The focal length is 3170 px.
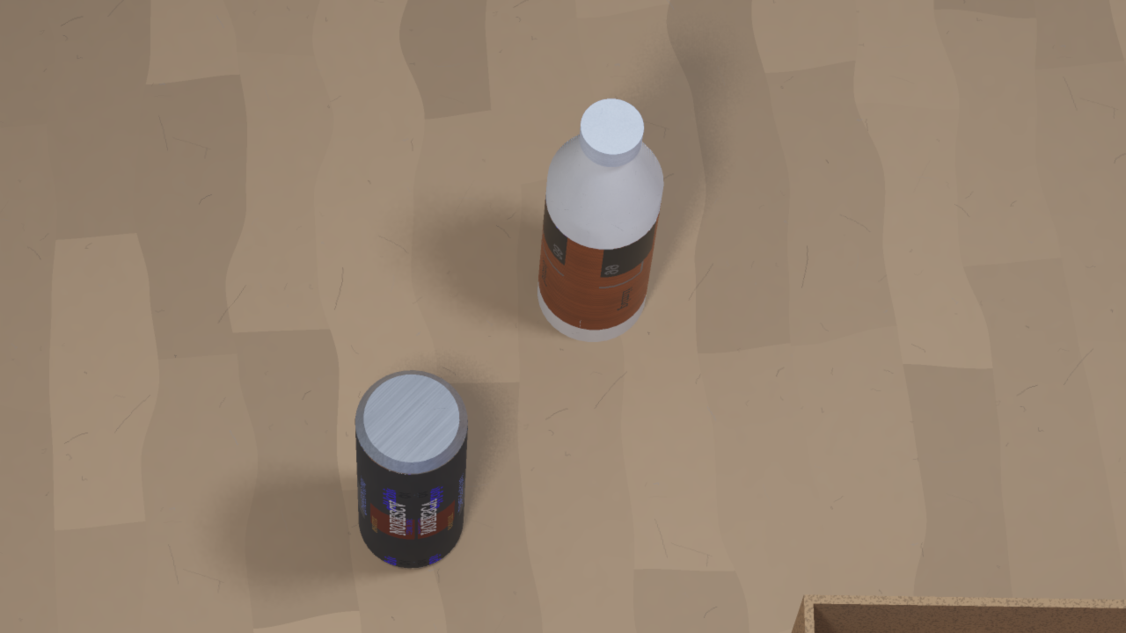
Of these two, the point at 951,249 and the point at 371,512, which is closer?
the point at 371,512

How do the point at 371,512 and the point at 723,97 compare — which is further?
the point at 723,97

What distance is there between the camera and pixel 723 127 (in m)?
1.712

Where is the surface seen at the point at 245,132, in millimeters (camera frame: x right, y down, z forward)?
(-170, -99, 1698)

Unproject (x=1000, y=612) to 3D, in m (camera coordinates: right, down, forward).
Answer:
(0.211, 0.143, 1.529)

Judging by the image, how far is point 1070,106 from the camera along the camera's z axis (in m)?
1.727

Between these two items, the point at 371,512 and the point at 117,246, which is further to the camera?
the point at 117,246

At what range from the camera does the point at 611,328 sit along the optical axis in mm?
1643

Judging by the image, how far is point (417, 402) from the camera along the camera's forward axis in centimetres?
148.9

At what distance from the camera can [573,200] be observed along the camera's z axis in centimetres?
153.3

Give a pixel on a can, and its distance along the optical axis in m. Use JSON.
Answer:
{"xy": [411, 468], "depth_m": 1.477}

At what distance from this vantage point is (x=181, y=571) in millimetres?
1590

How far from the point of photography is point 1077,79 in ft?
5.692

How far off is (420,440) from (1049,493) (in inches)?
13.84

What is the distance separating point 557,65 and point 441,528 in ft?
0.984

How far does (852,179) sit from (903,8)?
112 millimetres

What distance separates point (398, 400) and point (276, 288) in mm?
193

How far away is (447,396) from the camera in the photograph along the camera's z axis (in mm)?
1491
